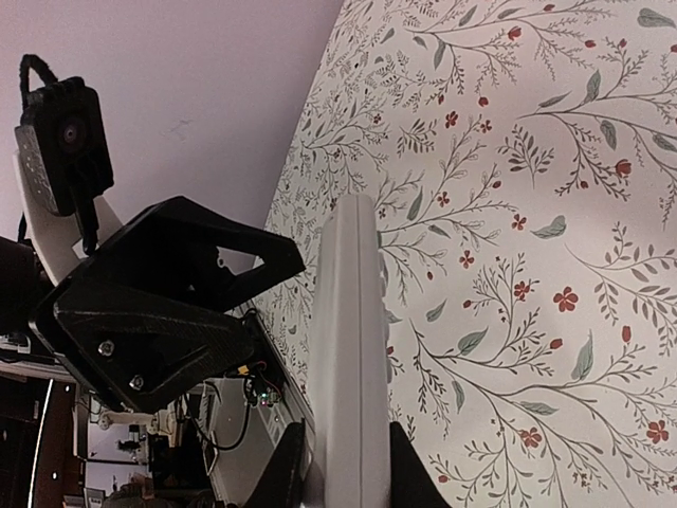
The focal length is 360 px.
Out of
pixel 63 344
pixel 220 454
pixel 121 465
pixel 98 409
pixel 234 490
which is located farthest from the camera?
pixel 121 465

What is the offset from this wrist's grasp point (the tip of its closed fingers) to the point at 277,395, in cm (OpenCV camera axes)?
(-9.6, 16.3, 41.8)

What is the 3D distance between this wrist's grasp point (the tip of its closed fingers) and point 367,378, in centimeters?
2.8

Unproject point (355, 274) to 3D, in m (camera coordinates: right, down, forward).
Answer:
(0.004, 0.006, 0.104)

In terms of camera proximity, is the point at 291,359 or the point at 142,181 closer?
the point at 291,359

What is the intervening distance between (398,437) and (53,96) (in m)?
0.165

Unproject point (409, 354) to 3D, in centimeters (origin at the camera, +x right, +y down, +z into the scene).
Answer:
(6.3, 9.2, 31.6)

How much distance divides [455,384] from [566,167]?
7.23 inches

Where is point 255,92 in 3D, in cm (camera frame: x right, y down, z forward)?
(-16.3, -30.6, 63.6)

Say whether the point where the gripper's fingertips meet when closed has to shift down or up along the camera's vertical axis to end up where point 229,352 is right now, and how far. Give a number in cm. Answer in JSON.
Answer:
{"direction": "up", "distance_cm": 1.9}

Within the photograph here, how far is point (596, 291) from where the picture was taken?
0.605 feet

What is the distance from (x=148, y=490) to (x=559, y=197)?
3751 mm

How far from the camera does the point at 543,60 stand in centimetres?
23.2

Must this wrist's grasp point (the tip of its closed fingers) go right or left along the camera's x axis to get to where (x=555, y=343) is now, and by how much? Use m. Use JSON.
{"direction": "right", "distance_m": 0.139}

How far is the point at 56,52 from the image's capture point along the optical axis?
434mm

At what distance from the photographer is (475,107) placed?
29.2 centimetres

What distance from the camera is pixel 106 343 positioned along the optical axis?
11.9 centimetres

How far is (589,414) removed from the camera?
170mm

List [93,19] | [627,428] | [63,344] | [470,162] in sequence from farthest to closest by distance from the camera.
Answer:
1. [93,19]
2. [470,162]
3. [627,428]
4. [63,344]

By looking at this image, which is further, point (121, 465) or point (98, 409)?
point (121, 465)

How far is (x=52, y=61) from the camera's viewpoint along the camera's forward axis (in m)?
0.436

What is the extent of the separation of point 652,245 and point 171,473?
4248 mm

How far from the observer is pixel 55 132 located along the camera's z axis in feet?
0.348

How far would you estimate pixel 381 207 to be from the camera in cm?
38.9

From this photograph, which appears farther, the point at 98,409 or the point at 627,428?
the point at 98,409

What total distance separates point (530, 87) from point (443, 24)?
0.526 ft

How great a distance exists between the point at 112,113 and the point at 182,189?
0.205 metres
